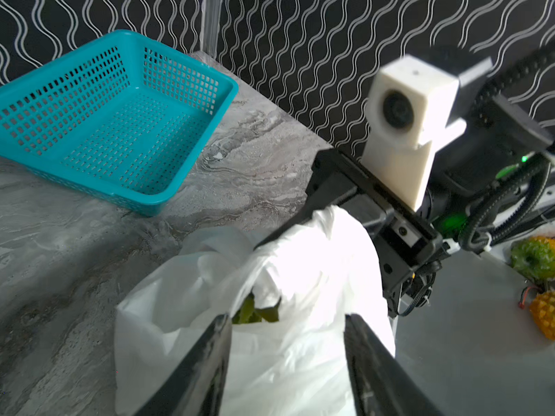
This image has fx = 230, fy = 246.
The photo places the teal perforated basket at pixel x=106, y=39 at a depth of 44.9 cm.
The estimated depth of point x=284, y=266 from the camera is 11.2 cm.
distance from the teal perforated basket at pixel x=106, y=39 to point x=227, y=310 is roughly 56.7 cm
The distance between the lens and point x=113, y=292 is 34.0 cm.
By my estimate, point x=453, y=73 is 9.3 cm from the camera.
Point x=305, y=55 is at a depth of 62.8 cm.
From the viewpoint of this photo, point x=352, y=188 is 15.0 cm away.
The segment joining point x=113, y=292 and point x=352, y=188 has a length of 35.4 cm.
